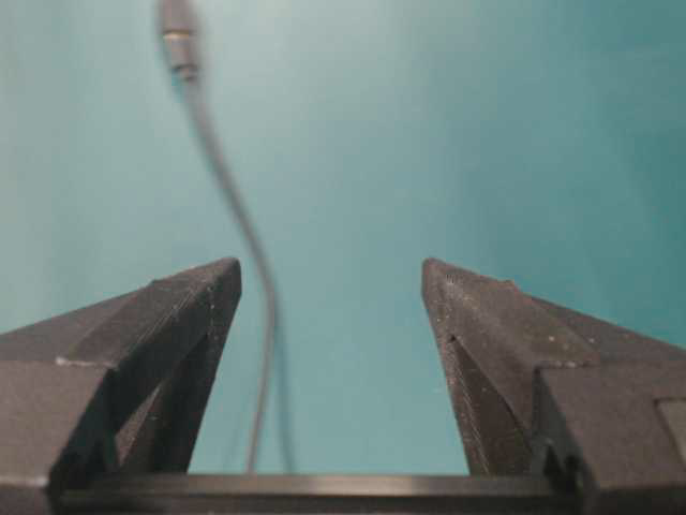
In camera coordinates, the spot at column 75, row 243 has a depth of 32.3 centimetres.
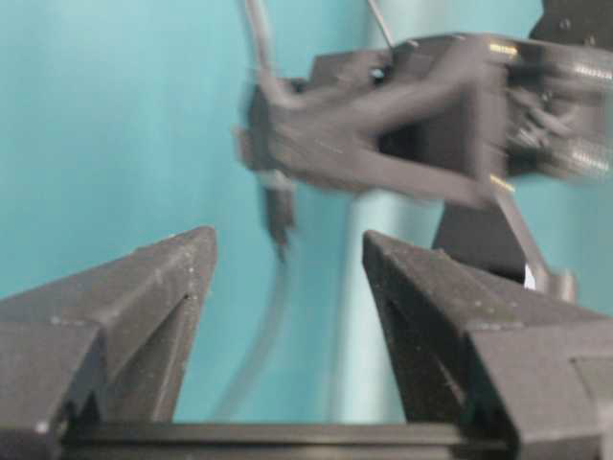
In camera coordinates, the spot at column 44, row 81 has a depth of 29.8 centimetres.
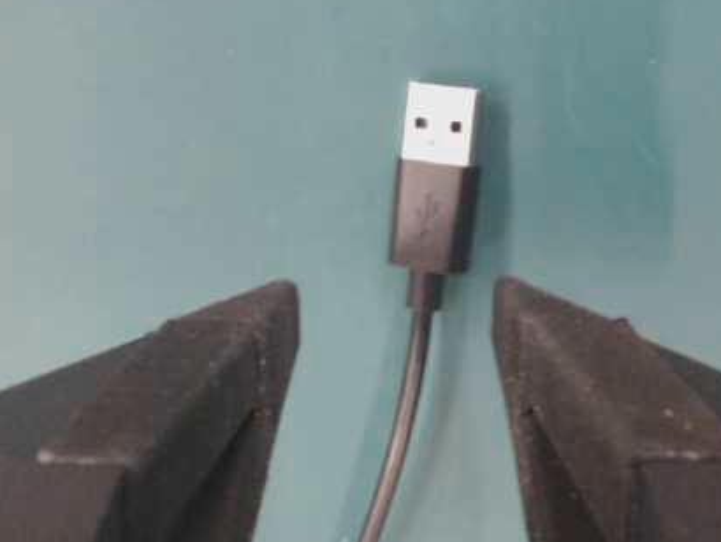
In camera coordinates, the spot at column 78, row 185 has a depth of 19.8 centimetres.
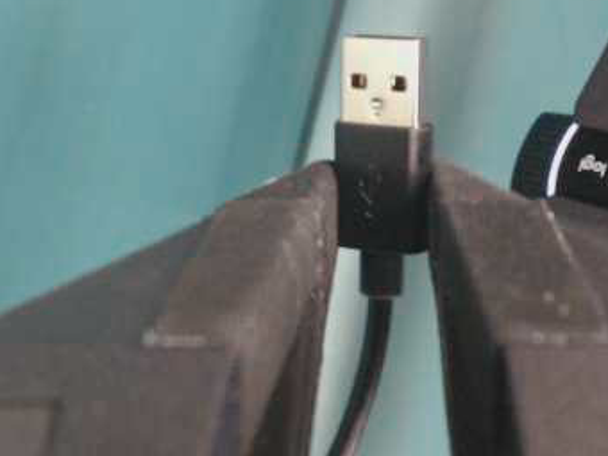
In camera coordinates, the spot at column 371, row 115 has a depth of 15.7 centimetres.
